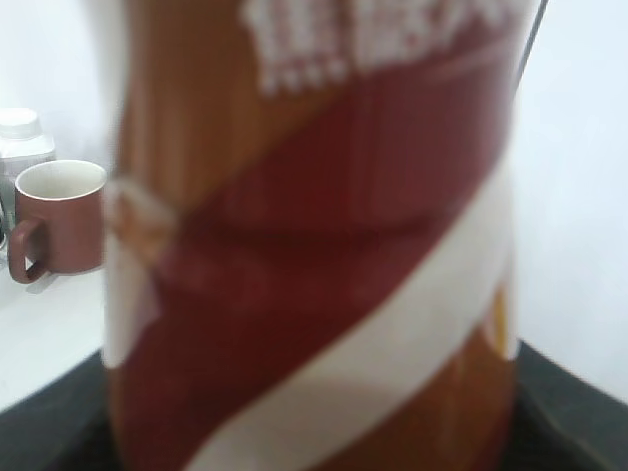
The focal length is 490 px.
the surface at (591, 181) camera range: 17 in
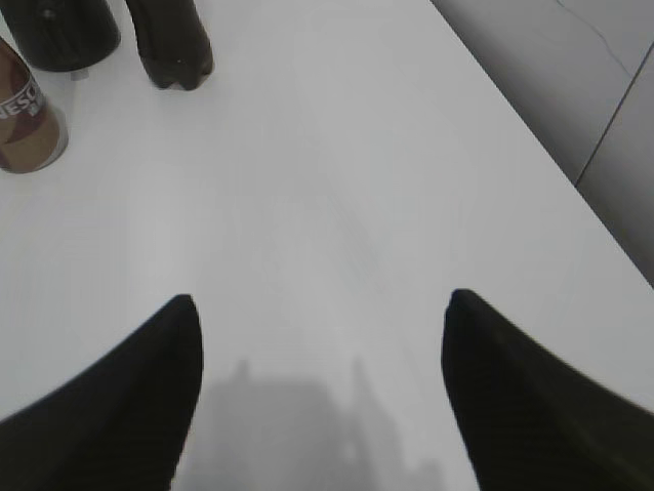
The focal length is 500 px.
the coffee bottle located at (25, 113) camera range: 13 in
